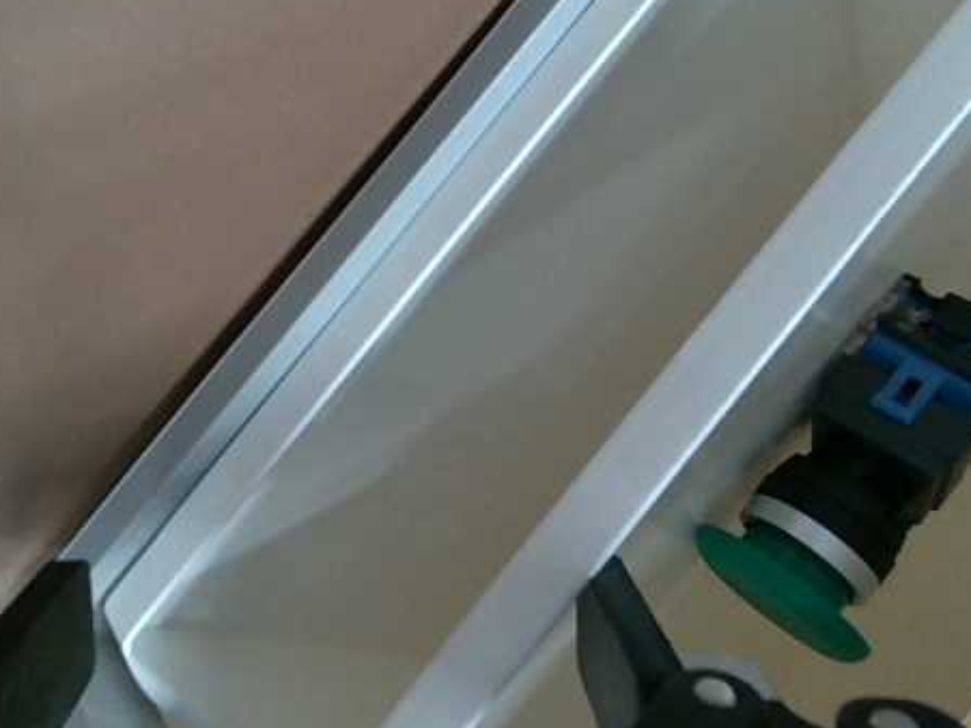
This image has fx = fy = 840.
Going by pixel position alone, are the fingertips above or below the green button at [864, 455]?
below

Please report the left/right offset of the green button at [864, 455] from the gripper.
4.5 in right

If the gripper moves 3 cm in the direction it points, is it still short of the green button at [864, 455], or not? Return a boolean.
false

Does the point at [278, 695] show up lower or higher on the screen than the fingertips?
lower

